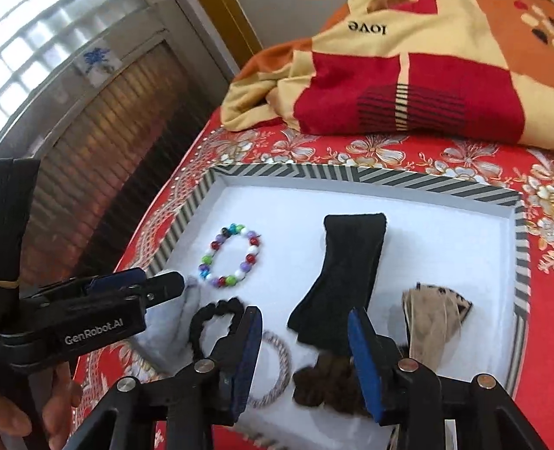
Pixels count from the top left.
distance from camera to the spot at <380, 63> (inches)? 11.2
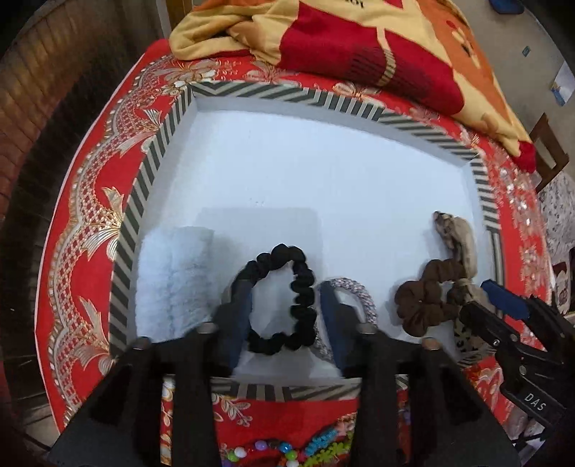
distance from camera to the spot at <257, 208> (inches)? 6.4
